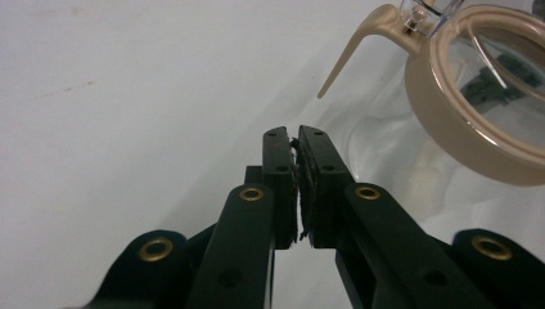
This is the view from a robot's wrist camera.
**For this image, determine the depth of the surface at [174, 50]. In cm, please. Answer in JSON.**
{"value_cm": 20.9}

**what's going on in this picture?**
a black gripper points at a white surface, with a clear container that has a beige-rimmed see-through lid off to the upper right.

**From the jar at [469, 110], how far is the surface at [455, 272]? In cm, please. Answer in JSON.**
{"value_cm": 7.0}

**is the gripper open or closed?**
the gripper looks closed, with its two fingers nearly touching.

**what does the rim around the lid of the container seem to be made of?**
beige plastic

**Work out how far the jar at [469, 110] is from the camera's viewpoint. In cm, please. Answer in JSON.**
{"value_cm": 9.8}

